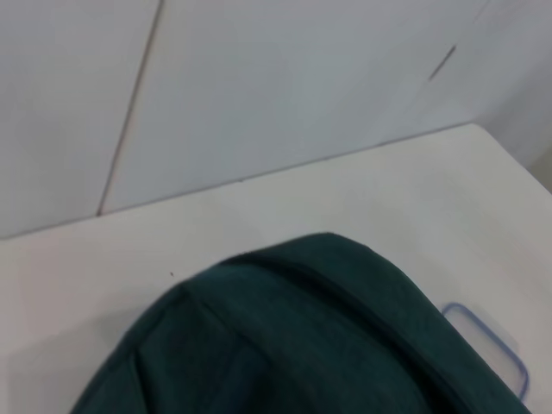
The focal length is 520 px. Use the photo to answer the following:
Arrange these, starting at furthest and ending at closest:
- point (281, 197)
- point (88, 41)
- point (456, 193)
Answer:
point (456, 193) → point (281, 197) → point (88, 41)

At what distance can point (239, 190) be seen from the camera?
0.513 metres

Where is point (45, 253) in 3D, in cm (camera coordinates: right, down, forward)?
(-16.3, 3.2, 38.2)

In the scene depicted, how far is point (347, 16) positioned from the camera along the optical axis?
401 mm

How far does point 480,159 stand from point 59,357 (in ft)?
2.112

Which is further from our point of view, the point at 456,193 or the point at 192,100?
the point at 456,193

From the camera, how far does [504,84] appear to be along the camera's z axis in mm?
766

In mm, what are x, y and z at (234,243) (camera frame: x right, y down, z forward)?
(-32, 30, 467)

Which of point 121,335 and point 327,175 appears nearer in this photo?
point 121,335

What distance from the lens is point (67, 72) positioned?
29.3 centimetres

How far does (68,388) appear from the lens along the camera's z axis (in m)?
0.330

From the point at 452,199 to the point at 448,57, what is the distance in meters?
0.186

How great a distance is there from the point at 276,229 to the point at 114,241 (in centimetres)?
15.5

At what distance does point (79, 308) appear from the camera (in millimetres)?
367

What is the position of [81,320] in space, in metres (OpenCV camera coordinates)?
(-0.129, 0.076, 0.362)

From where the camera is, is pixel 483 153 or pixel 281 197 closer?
pixel 281 197

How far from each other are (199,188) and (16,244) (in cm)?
16.4

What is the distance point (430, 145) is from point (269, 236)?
354 mm

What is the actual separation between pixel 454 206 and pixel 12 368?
527mm

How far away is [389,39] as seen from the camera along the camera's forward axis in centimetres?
46.5

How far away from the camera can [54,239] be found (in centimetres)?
39.3

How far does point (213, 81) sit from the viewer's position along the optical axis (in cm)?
37.2

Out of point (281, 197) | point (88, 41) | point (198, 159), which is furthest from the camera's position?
point (281, 197)
